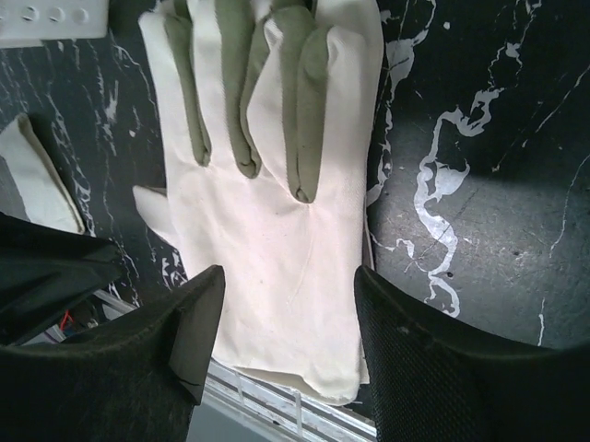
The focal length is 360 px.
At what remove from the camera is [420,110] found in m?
0.171

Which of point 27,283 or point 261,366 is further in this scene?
point 261,366

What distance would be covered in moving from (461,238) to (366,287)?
0.090m

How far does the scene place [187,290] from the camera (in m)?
0.111

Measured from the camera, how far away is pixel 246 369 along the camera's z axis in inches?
11.38

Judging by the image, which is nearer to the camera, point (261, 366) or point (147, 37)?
point (147, 37)

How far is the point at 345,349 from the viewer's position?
0.244 m

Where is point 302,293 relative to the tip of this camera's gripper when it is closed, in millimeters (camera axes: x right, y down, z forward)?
(7, 25, 87)

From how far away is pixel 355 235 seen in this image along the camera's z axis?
0.641 feet

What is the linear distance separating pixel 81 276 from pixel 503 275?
0.256m

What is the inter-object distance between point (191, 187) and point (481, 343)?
188mm

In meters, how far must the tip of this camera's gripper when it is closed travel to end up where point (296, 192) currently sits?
0.056

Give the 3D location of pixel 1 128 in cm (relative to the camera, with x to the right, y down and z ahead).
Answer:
(-31.6, -10.4, 38.4)

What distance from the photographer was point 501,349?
66mm

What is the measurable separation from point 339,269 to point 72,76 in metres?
0.266

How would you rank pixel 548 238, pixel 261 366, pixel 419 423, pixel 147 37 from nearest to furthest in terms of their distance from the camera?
1. pixel 419 423
2. pixel 548 238
3. pixel 147 37
4. pixel 261 366

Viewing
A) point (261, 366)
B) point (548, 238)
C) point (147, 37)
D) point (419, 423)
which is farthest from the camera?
point (261, 366)

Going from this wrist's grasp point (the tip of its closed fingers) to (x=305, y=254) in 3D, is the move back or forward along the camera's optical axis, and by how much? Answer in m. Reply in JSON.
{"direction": "forward", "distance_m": 0.067}

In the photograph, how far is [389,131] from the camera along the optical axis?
7.17 inches

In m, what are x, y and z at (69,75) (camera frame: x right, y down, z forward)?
(-0.185, -0.123, 0.292)

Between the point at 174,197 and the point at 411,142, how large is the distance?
14.8cm

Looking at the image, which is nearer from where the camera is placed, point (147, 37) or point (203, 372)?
point (203, 372)

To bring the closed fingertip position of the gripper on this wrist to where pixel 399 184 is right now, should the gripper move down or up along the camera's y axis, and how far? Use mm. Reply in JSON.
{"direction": "up", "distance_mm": 41}

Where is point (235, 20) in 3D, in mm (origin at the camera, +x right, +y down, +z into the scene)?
(-29, -99, 173)

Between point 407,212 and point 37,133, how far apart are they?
0.363 m

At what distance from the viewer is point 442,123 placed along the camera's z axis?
6.65 inches

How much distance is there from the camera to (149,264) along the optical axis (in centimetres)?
34.7
